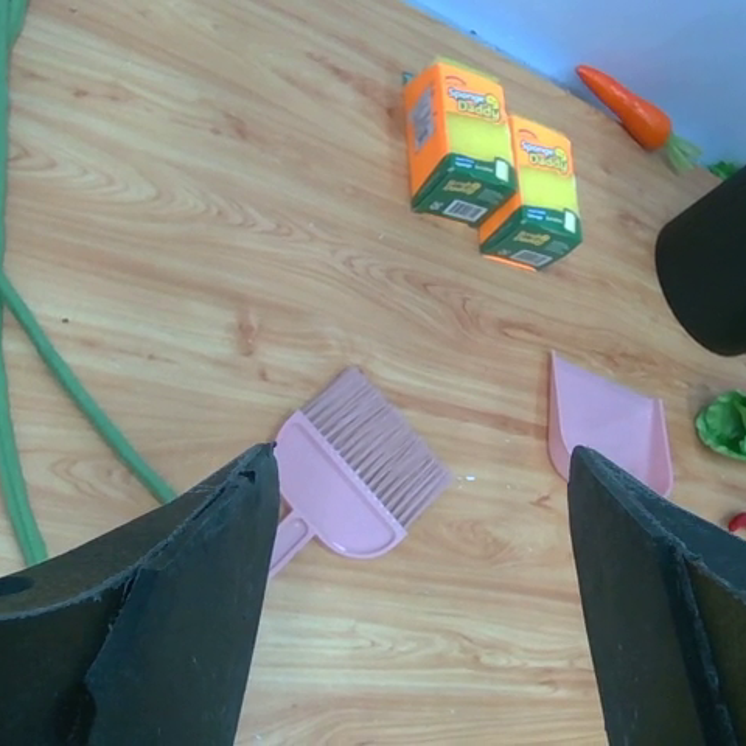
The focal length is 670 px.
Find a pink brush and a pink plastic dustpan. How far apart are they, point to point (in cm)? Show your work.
Pink brush: pixel (366, 477), depth ≈ 49.6 cm
Pink plastic dustpan: pixel (608, 418), depth ≈ 65.5 cm
Gap in the image plane ≈ 22.4 cm
Depth gap = 65.5 - 49.6 = 15.9 cm
Straight-line distance = sqrt(gap in the image plane^2 + depth gap^2) = sqrt(22.4^2 + 15.9^2) = 27.5 cm
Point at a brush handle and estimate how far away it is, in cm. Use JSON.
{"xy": [296, 535], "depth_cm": 45.7}
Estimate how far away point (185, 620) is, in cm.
9.0
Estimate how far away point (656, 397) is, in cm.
70.6
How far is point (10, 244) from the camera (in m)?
0.423
